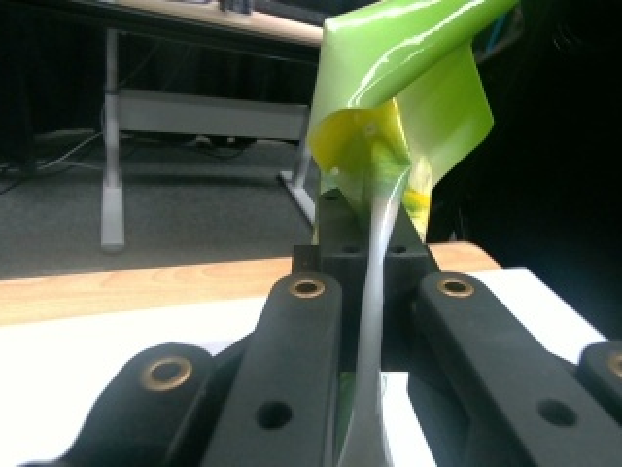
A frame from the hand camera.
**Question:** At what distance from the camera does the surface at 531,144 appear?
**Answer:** I'd say 4 ft.

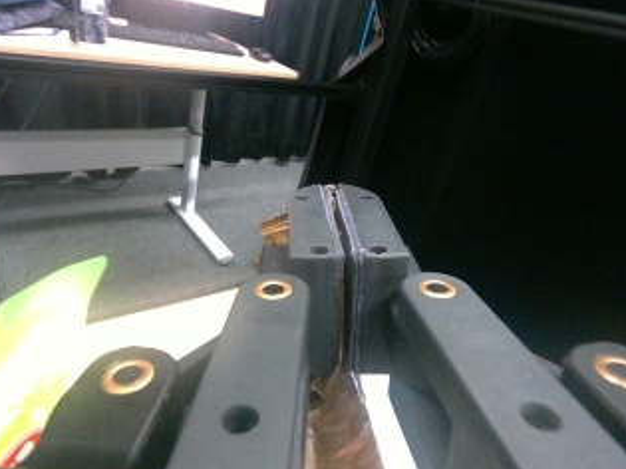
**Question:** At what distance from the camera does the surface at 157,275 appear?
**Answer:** I'd say 5 ft.

